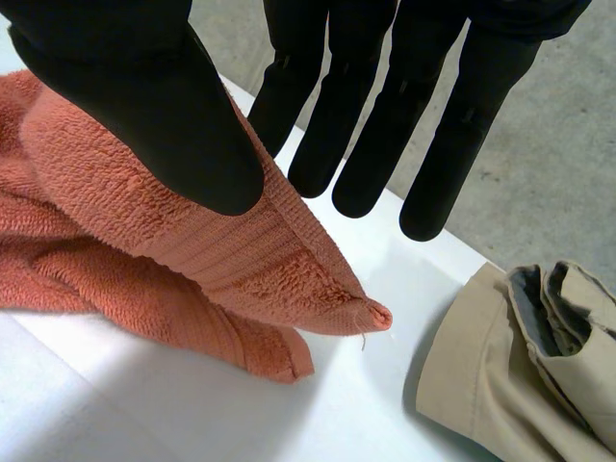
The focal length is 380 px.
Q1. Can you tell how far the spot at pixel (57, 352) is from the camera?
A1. Looks like 17.3 centimetres.

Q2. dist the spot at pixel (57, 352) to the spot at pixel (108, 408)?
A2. Roughly 3.6 centimetres in a straight line.

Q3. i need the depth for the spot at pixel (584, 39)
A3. I'd estimate 49.5 centimetres.

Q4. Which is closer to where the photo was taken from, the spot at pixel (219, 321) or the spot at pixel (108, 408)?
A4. The spot at pixel (108, 408), I think.

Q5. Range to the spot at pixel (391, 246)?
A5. Somewhere near 44.8 centimetres.

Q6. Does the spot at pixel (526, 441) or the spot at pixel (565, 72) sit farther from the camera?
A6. The spot at pixel (565, 72) is further away.

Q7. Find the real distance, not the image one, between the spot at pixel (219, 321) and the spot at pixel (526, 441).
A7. I get 18.0 centimetres.

